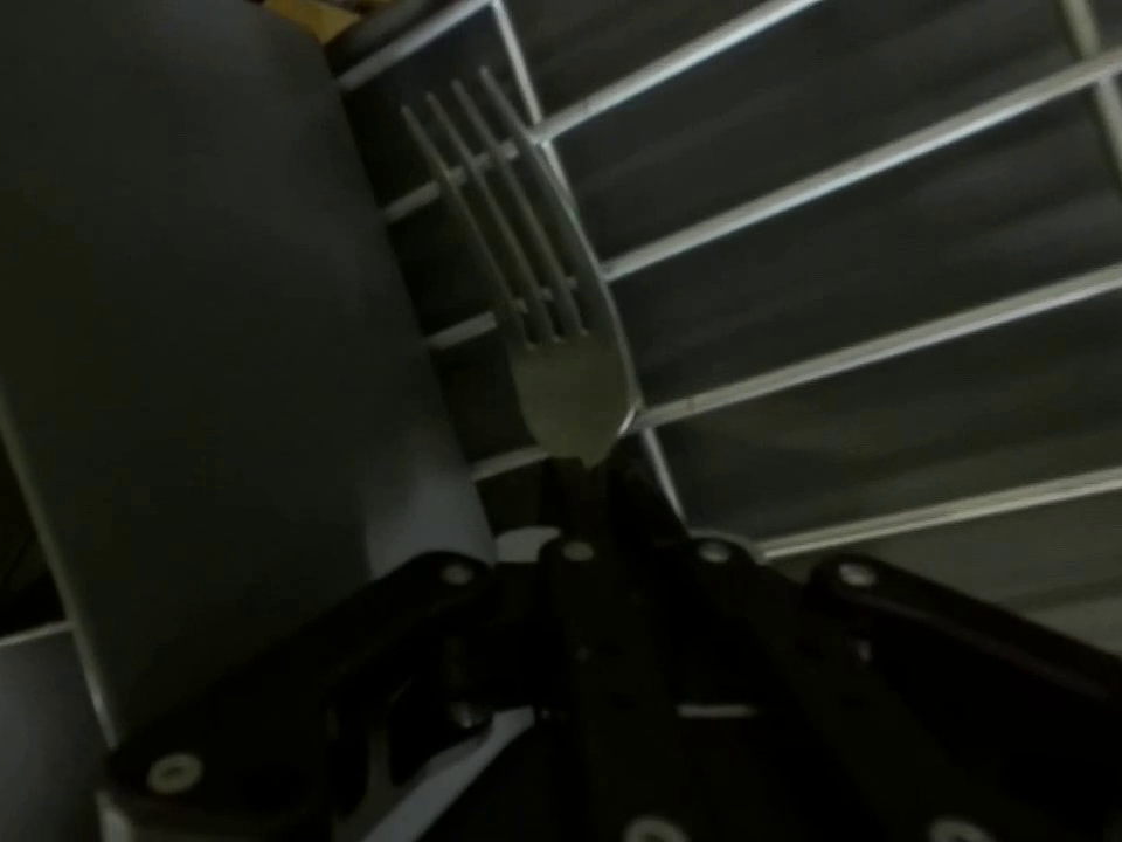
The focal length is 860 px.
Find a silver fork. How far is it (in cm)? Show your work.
Location: (573, 393)
Edge pixels: (457, 82), (607, 455)
Apparent span = sqrt((607 - 457)^2 + (455 - 82)^2) = 402 px
Physical span ≈ 8.6 cm
Depth = focal length * physical span / apparent span = 860 * 8.6 / 402 = 18.4 cm
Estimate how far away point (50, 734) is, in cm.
13.7
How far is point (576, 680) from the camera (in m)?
0.091
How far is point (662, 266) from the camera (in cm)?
18.0
